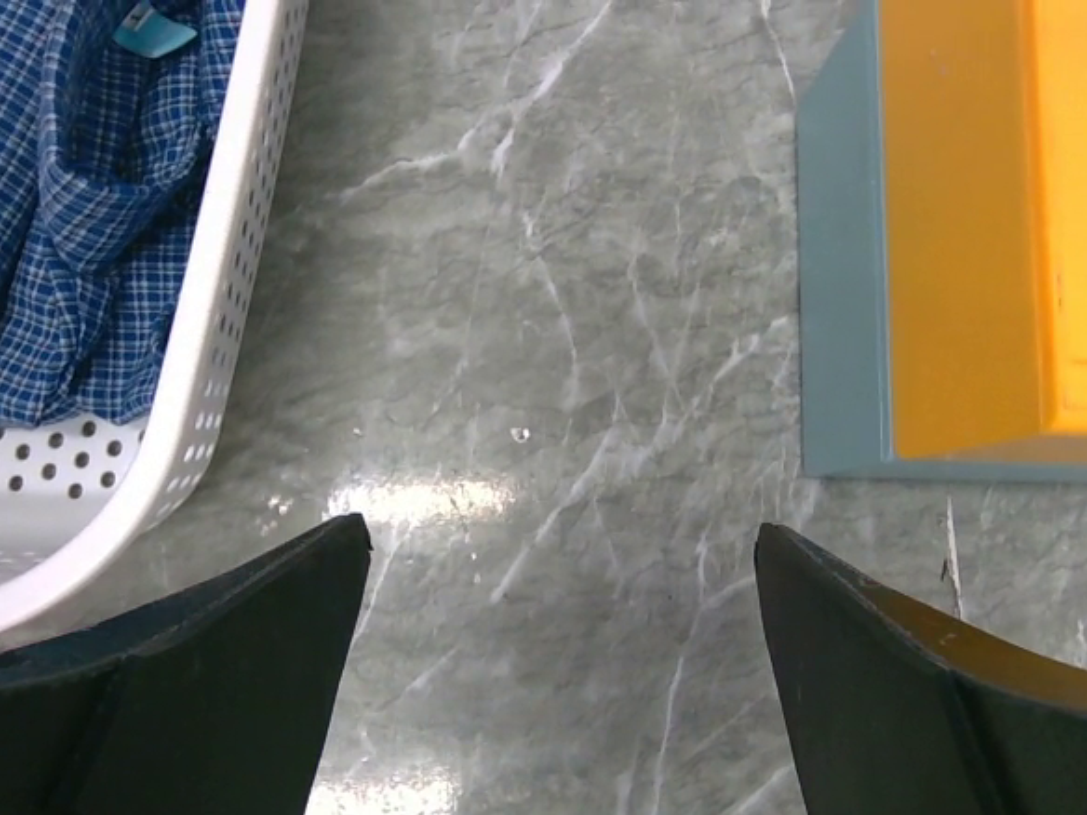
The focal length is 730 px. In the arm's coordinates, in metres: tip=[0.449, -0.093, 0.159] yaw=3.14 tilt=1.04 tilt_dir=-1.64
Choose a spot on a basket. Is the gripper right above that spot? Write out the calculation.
Basket: pixel (84, 484)
Spot straight below the gripper: (534, 551)
Offset right in the image: about -0.170 m
Offset up in the image: about 0.022 m
Image right, in the arm's axes = (cos(yaw), sin(yaw)) = (cos(3.14), sin(3.14)) = (-1.000, 0.002)
Image up, in the arm's axes = (-sin(yaw), cos(yaw)) = (-0.002, -1.000)
Move = offset right * image right + offset up * image up = -0.170 * (-1.000, 0.002) + 0.022 * (-0.002, -1.000) = (0.170, -0.022) m
New position = tip + move = (0.449, -0.093) + (0.170, -0.022) = (0.619, -0.115) m
Length of the move = sqrt(0.170^2 + (-0.022)^2) = 0.171 m
Lined up (within 0.02 m)? 0.171 >= 0.02, so no
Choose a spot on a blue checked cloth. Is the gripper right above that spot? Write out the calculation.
Blue checked cloth: pixel (105, 131)
Spot straight below the gripper: (534, 551)
Offset right in the image: about -0.145 m
Offset up in the image: about 0.132 m
Image right, in the arm's axes = (cos(yaw), sin(yaw)) = (cos(3.14), sin(3.14)) = (-1.000, 0.002)
Image up, in the arm's axes = (-sin(yaw), cos(yaw)) = (-0.002, -1.000)
Move = offset right * image right + offset up * image up = -0.145 * (-1.000, 0.002) + 0.132 * (-0.002, -1.000) = (0.145, -0.132) m
New position = tip + move = (0.449, -0.093) + (0.145, -0.132) = (0.594, -0.225) m
Length of the move = sqrt(0.145^2 + (-0.132)^2) = 0.196 m
Lined up (within 0.02 m)? 0.196 >= 0.02, so no
